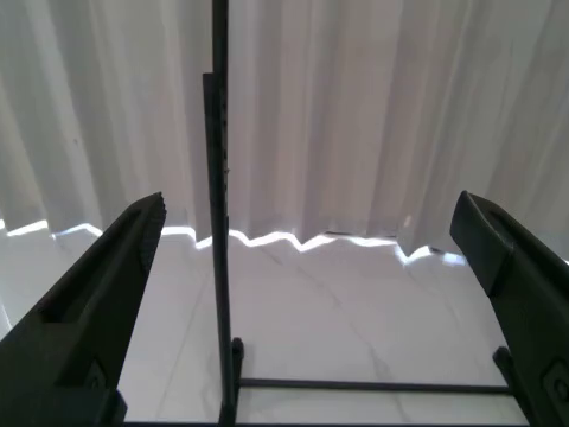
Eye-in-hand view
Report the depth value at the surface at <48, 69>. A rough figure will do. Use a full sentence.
The distance from the camera to the surface at <48, 69> is 37 in.

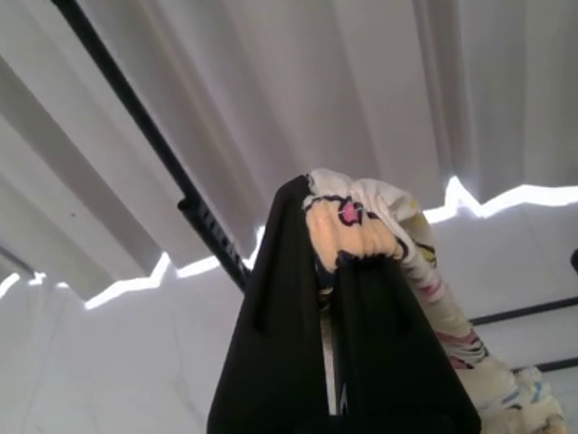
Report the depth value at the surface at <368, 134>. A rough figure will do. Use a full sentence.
The distance from the camera to the surface at <368, 134> is 47 in.

